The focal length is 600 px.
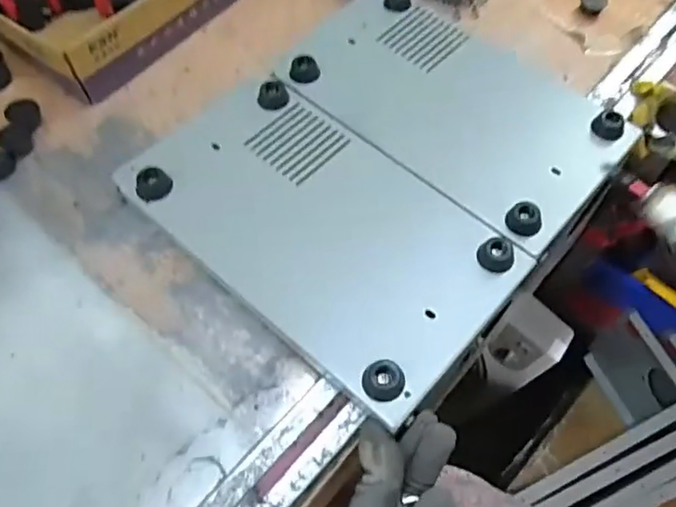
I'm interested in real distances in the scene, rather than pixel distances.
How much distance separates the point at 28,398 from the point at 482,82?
41.4 cm

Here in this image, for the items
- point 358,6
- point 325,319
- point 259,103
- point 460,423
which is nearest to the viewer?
point 325,319

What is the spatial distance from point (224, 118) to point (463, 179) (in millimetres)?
194

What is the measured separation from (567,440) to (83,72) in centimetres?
74.7

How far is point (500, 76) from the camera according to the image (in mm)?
511

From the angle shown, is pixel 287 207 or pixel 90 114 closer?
pixel 287 207

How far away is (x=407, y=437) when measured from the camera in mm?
371

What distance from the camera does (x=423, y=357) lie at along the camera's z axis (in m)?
0.380

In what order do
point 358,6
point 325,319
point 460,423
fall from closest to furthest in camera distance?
point 325,319
point 358,6
point 460,423

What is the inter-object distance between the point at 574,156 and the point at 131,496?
385 millimetres

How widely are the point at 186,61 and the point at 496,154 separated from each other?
278 millimetres

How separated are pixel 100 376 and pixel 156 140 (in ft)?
0.612

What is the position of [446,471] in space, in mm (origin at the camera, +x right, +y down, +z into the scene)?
(99, 196, 530)

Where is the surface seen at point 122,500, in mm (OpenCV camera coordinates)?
(-124, 144, 354)

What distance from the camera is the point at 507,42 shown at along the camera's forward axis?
0.532 m

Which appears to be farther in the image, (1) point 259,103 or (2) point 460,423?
(2) point 460,423

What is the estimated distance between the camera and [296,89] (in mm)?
487

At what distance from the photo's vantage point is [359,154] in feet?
1.506

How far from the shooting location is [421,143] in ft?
1.522

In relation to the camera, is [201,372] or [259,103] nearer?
[201,372]

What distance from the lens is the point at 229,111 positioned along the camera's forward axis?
485 mm

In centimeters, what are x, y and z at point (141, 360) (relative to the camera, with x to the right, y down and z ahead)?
(-12.7, 7.0, 39.6)

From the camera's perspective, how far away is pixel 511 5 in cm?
55.7
